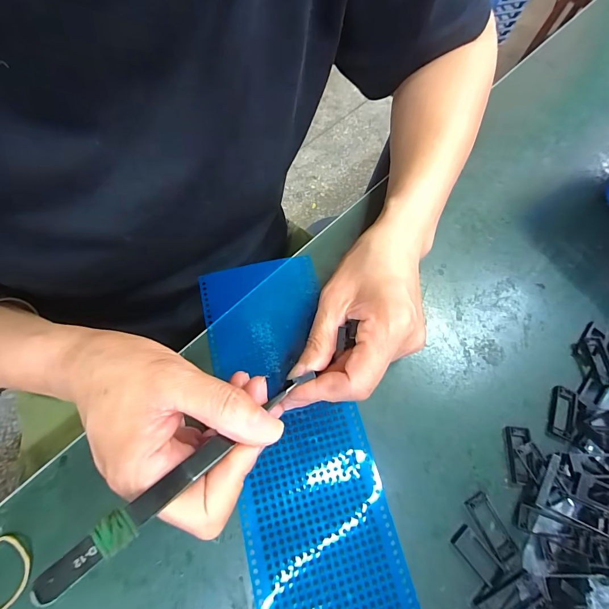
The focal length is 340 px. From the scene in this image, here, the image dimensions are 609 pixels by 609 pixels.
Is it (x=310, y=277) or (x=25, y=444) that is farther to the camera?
(x=25, y=444)

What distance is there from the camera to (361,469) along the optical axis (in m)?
0.22

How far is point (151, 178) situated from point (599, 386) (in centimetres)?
34.3

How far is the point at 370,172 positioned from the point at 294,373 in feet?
4.21

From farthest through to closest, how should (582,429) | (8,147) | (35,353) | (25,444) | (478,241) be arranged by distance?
(25,444), (478,241), (582,429), (35,353), (8,147)

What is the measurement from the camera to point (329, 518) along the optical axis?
0.21 meters

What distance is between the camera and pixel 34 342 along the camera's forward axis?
0.19 m

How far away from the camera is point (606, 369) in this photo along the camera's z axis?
262 mm

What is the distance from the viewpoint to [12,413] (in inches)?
34.92

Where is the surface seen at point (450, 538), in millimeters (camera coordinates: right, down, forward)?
(90, 145, 213)

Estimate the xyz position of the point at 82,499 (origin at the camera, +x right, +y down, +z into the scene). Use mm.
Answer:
(-128, 112, 198)

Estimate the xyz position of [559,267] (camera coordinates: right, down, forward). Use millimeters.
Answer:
(226, -33, 305)

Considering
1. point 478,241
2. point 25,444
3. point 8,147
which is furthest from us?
point 25,444

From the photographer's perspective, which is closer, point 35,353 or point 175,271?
point 35,353

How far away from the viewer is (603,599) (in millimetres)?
171

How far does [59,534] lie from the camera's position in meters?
0.19

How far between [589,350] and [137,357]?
0.32 metres

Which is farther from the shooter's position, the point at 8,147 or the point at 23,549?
the point at 23,549

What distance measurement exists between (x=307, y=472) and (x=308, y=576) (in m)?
0.05

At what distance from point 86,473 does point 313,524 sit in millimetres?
139

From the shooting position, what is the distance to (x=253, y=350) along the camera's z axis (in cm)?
24.7

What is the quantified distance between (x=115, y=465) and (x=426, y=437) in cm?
18.8

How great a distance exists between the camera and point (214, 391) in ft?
0.54
